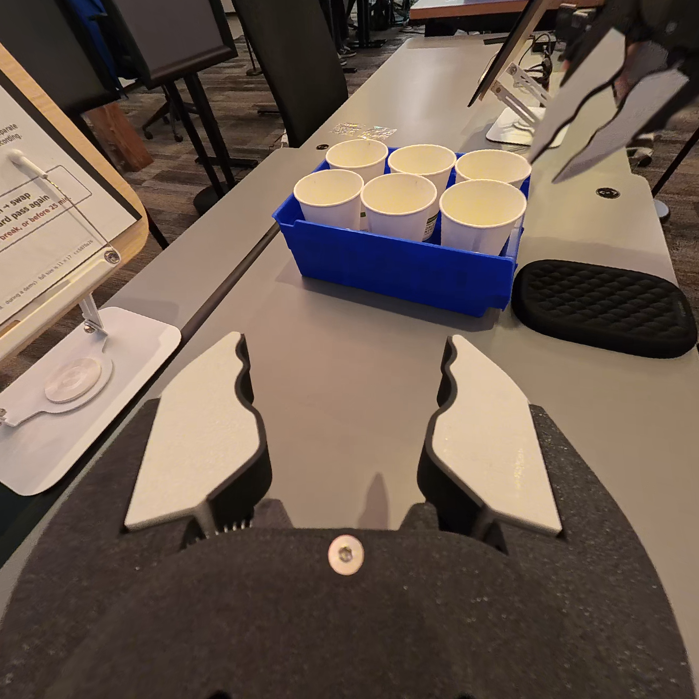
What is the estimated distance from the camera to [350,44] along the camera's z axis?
4.046m

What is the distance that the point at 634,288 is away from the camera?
1.166ft

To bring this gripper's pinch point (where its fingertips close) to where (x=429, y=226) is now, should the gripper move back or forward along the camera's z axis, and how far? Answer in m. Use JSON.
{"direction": "forward", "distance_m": 0.273}

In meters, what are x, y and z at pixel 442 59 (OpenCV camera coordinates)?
(0.361, -1.127, 1.139)

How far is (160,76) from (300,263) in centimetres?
59.9

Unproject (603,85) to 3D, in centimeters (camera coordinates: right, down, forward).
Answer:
(20.7, -21.5, 23.9)

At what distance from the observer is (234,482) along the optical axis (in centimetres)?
6.4

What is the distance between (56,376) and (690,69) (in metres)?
0.668

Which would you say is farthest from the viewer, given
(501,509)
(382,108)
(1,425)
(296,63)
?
(296,63)

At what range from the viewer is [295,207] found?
401 millimetres

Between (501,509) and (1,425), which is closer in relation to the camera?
(501,509)

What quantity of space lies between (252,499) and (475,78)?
4.564 feet

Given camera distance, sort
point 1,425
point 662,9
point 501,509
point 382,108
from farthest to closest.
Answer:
1. point 382,108
2. point 1,425
3. point 662,9
4. point 501,509

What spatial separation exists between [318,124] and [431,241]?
39.35 inches

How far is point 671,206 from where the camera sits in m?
1.562

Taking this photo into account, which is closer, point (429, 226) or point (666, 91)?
point (666, 91)

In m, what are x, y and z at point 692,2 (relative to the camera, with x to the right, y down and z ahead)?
(0.235, -0.238, 0.201)

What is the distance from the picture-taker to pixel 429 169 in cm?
41.1

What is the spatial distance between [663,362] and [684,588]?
214 millimetres

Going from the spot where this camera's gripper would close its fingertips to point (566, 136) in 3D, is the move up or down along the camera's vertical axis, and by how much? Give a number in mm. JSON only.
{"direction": "up", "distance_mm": 501}

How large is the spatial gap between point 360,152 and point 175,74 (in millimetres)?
538

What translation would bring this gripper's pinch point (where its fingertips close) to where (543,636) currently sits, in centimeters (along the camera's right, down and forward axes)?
(2.8, 4.8, -10.3)

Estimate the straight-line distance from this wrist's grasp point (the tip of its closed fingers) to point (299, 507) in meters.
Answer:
0.201

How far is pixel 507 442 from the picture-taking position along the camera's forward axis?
0.247 ft

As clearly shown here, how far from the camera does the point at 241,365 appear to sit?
100 mm

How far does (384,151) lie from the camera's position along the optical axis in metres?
0.426
